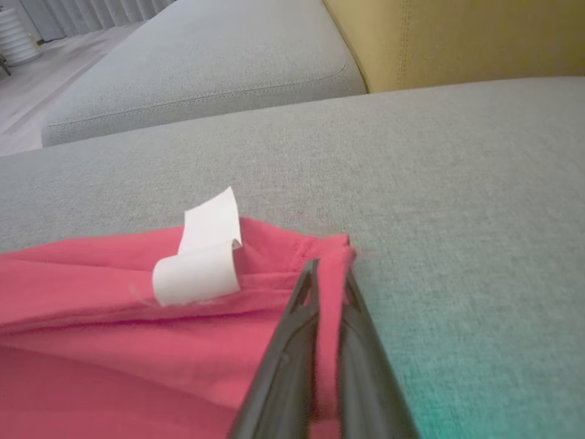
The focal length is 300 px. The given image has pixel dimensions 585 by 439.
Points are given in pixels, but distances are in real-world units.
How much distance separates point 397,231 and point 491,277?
0.160 ft

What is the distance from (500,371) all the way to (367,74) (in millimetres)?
519

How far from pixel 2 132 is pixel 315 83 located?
181.3 cm

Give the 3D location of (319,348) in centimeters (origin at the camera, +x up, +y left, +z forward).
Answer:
(-3.0, -0.6, 6.8)

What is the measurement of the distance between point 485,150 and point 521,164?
2.4 cm

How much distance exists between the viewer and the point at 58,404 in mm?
111

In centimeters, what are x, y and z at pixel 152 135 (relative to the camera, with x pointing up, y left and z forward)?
(7.8, 13.1, 30.1)

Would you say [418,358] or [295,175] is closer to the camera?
[418,358]

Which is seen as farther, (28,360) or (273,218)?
(273,218)

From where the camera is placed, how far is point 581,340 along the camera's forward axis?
0.101m

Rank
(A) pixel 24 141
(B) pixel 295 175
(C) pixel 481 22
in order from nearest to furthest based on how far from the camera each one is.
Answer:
(B) pixel 295 175, (C) pixel 481 22, (A) pixel 24 141

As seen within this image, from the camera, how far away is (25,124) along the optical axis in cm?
157.7

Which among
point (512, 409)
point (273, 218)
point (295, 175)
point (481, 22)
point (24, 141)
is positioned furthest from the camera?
point (24, 141)

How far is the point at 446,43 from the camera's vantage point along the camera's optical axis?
37.0cm

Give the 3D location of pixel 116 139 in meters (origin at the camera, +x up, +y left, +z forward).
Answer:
(0.076, 0.169, 0.311)

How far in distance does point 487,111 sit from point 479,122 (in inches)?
0.86

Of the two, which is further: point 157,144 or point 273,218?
point 157,144

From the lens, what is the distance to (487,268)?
129 mm

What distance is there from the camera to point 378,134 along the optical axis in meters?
0.229

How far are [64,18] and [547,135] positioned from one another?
14.007 ft

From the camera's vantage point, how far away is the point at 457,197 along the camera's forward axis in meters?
0.165

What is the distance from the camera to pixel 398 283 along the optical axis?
0.131m

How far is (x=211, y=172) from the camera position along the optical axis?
222 mm
